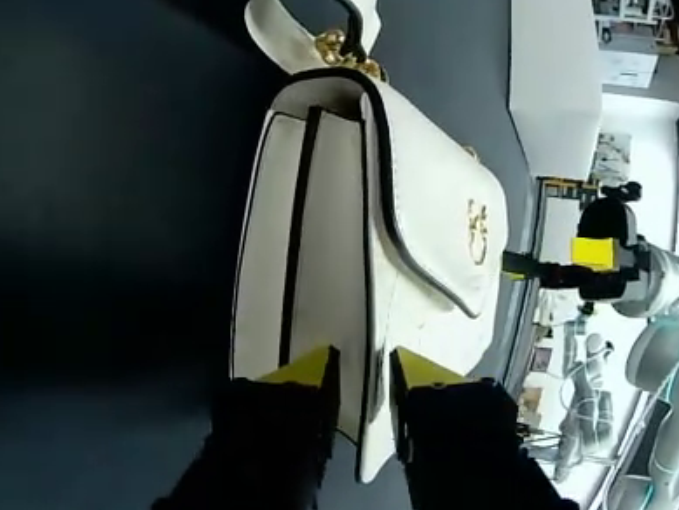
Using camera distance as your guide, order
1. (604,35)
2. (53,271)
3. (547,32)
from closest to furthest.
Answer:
(53,271), (547,32), (604,35)

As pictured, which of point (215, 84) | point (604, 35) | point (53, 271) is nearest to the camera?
point (53, 271)

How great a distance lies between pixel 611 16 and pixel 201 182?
4.375 m

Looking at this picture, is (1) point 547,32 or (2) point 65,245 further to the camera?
(1) point 547,32

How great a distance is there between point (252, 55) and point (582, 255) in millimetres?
287

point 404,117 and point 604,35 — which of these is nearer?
point 404,117

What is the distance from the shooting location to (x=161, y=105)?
98mm

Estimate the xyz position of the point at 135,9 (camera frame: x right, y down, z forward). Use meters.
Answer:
(-0.063, -0.071, 0.080)

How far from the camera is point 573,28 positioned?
42.3 cm

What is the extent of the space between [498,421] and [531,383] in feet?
18.004

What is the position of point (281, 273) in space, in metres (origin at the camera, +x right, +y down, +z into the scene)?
(-0.021, 0.007, 0.132)

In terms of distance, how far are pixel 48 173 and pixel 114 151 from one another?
2.2cm

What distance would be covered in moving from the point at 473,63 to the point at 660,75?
5.778 metres

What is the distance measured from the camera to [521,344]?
124.6 cm

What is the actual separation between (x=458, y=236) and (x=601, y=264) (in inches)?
7.98

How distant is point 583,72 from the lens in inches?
16.44

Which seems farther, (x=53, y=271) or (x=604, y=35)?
(x=604, y=35)

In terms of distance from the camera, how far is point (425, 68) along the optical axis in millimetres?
239

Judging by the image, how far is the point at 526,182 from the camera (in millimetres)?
725

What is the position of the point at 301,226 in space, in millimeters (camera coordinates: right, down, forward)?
(-13, -9, 121)

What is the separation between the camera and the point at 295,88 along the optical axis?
12.1 centimetres

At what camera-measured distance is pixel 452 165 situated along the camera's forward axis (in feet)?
0.490

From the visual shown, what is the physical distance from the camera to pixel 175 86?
0.100 m
